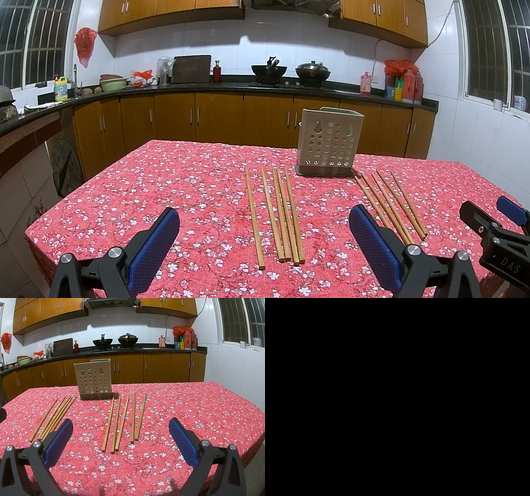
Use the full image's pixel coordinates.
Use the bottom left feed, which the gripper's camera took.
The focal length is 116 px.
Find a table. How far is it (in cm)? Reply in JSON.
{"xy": [206, 407], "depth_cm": 31.9}
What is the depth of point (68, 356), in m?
1.47
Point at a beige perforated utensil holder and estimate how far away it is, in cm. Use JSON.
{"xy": [94, 380], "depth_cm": 41.2}
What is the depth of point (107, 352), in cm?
148.3
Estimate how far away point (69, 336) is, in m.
1.87
